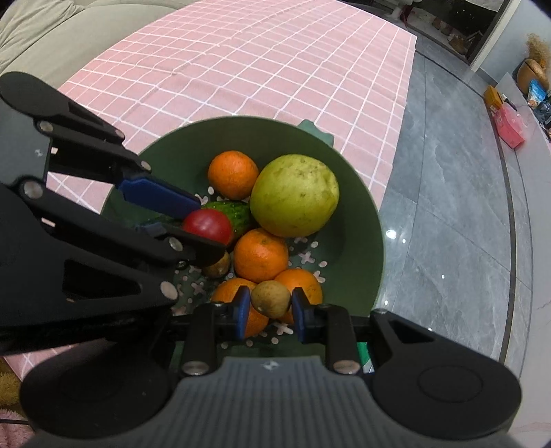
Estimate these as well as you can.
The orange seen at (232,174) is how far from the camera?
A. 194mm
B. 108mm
A. 194mm
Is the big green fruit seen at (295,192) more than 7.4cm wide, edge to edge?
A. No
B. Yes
A. No
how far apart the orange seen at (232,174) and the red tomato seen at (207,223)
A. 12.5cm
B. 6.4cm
B. 6.4cm
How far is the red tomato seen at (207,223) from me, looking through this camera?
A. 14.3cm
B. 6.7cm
A. 14.3cm
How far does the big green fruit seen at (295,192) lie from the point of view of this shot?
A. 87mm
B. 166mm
B. 166mm
